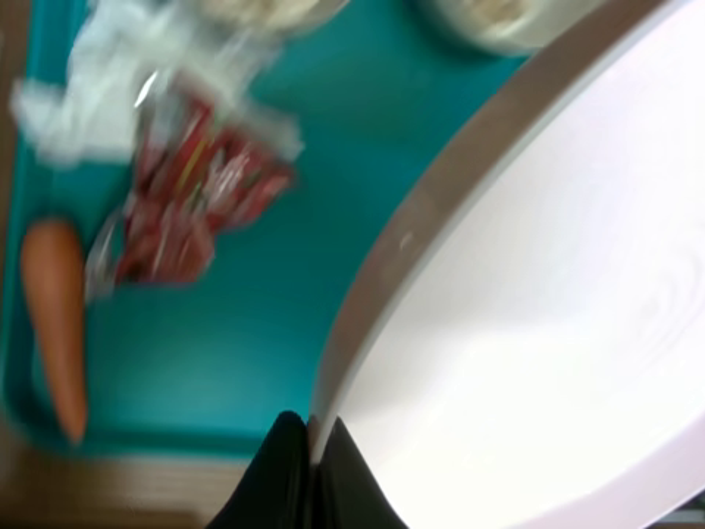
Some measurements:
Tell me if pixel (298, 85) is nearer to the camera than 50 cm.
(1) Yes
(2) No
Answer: 1
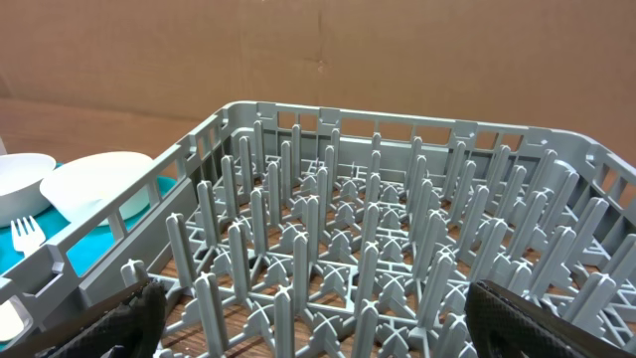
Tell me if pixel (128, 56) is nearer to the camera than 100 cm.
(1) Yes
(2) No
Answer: 1
